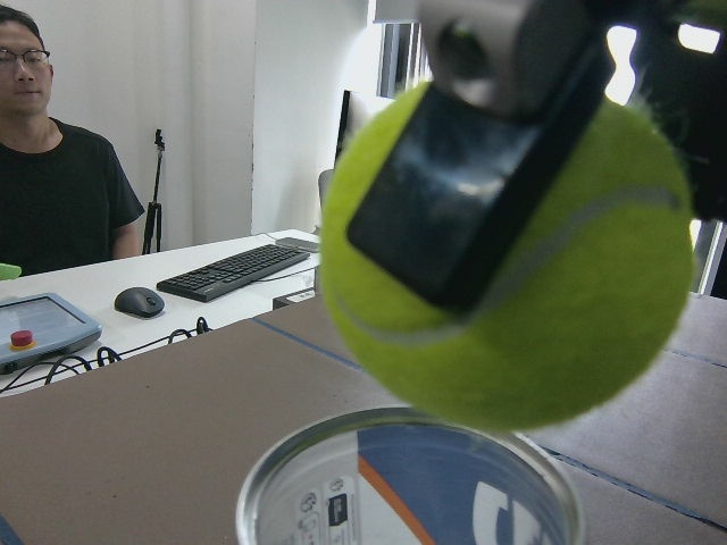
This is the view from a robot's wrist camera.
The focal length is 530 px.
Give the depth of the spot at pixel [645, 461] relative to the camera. Approximately 0.538 meters.
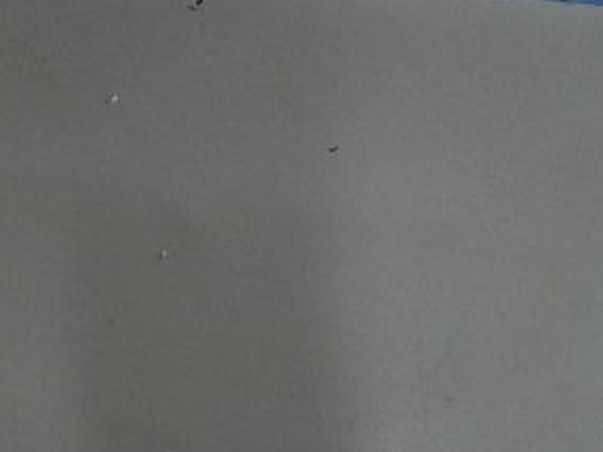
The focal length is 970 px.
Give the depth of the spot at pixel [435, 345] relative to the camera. Approximately 0.327 meters.
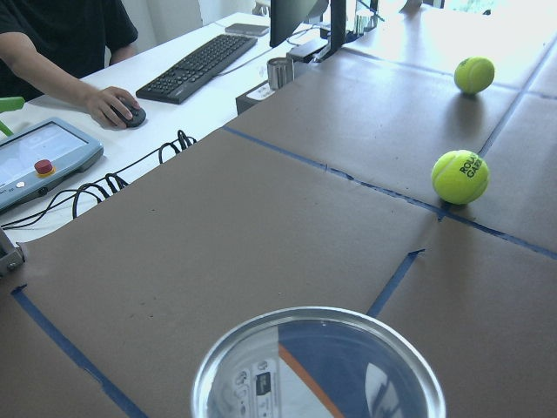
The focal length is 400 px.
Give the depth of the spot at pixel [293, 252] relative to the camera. Approximately 0.487 meters.
